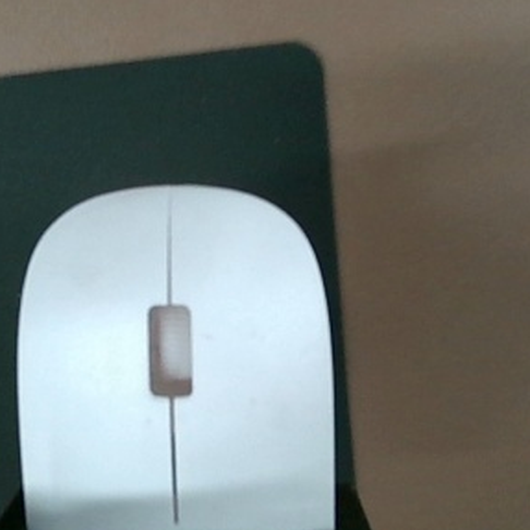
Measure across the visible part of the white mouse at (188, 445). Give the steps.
Actual span ≈ 5.6 cm
Edge pixels: (21, 445), (333, 445)
Span in pixels = 333 − 21 = 312 px
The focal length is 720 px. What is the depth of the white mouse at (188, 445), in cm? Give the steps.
Distance from the camera = focal length × actual span / span in pixels = 720 × 5.6 / 312 = 12.9 cm
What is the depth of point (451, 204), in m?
0.257
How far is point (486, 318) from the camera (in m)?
0.265
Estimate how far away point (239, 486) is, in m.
0.128
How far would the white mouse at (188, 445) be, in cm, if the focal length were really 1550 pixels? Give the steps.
Distance from the camera = focal length × actual span / span in pixels = 1550 × 5.6 / 312 = 27.8 cm
